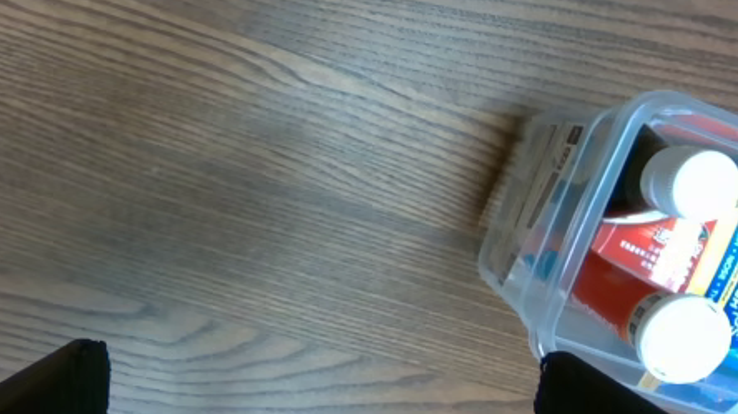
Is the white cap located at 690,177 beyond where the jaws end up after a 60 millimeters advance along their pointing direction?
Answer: yes
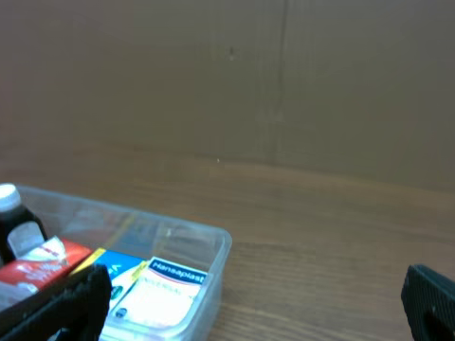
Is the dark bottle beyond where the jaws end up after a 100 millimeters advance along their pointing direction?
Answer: yes
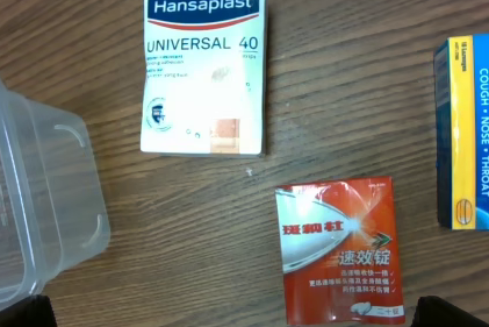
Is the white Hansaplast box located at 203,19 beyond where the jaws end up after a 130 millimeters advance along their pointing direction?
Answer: yes
